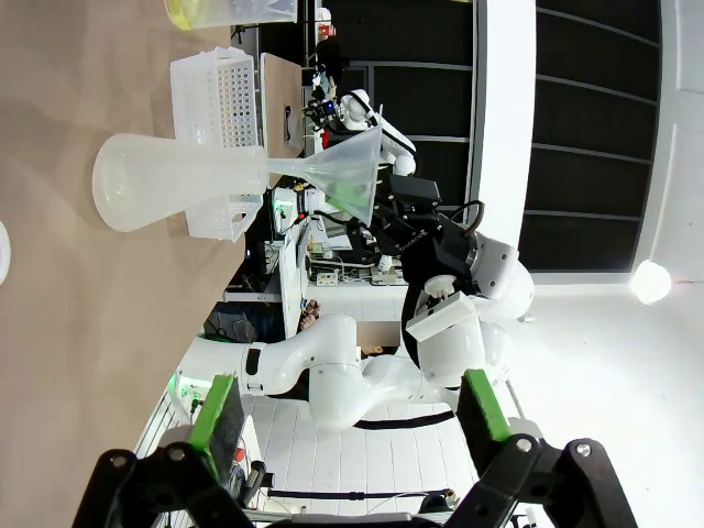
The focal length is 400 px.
What is the depth value of point x=692, y=253, in m? Answer: 3.74
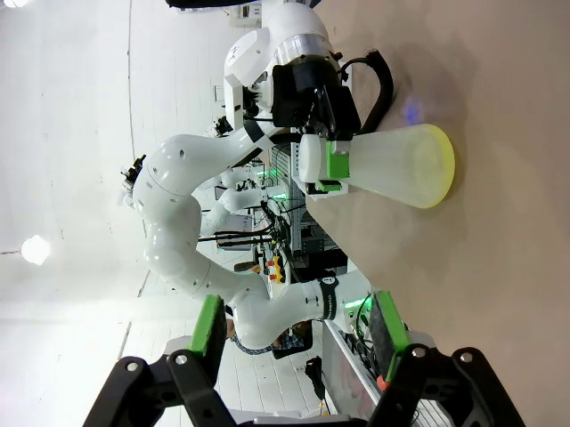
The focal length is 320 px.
What is the depth value of point x=285, y=366, in m? Answer: 3.33
